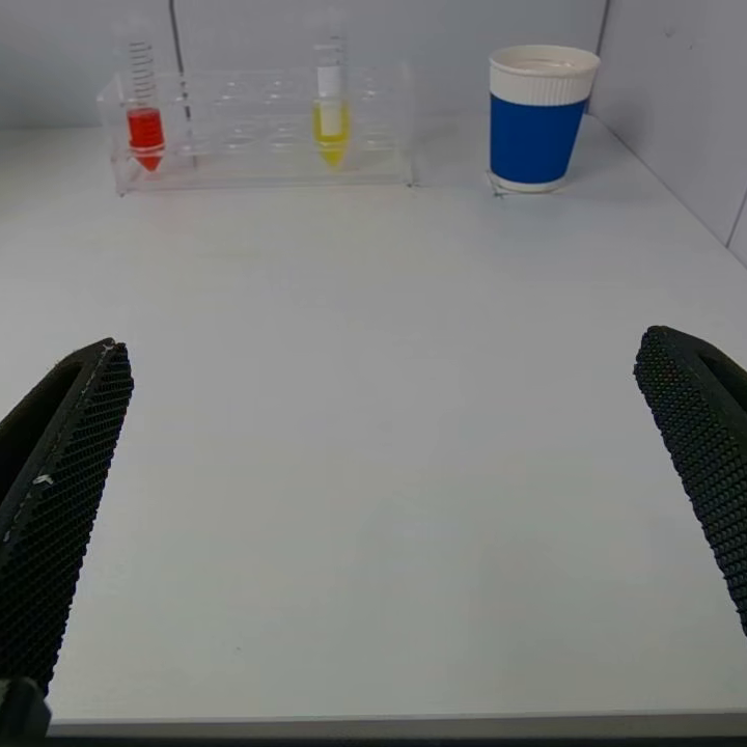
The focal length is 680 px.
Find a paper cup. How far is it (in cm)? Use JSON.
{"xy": [541, 74], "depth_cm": 45.5}
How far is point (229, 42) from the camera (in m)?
0.631
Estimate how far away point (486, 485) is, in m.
0.289
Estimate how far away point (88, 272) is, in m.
0.442
